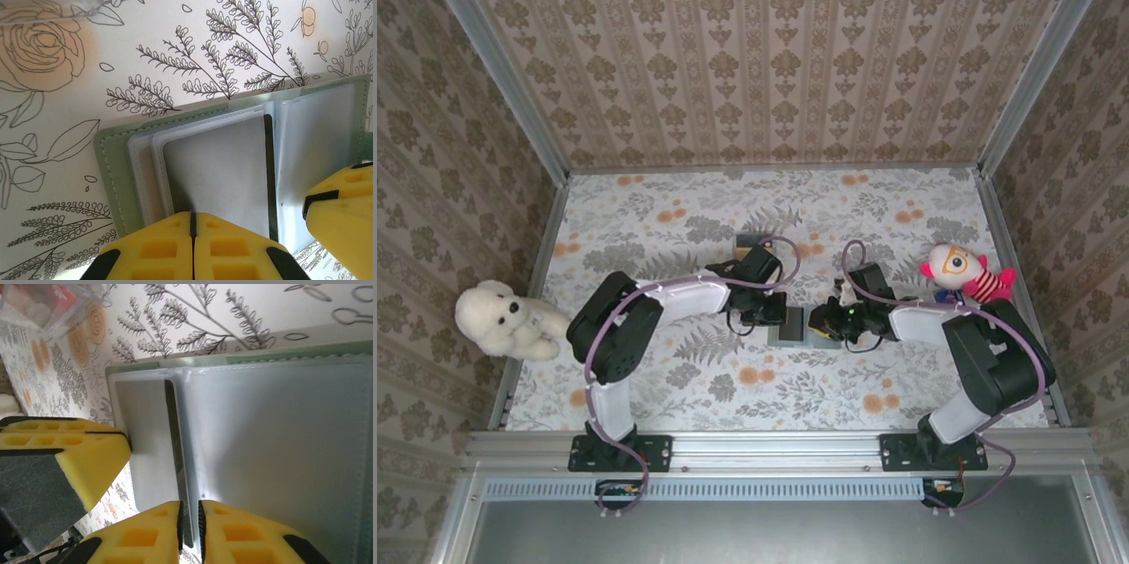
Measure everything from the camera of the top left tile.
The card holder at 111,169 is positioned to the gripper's left.
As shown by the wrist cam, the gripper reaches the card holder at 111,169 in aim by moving up.
